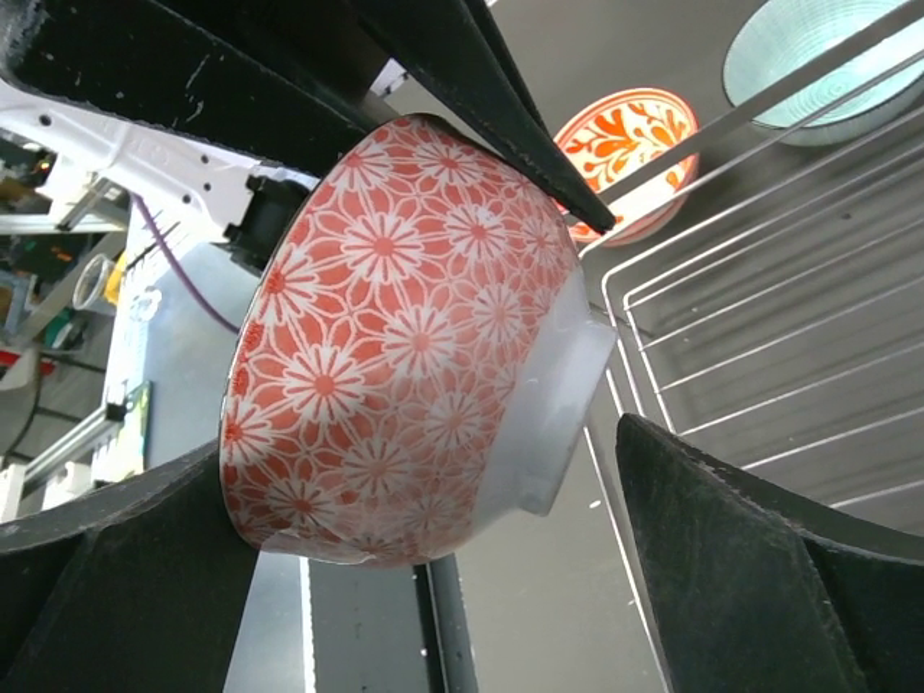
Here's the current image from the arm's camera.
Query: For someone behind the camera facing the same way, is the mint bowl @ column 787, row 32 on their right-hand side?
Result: yes
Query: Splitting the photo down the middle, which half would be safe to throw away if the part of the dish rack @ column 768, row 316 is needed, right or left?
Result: left
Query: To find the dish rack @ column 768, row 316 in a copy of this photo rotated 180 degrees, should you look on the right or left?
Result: left
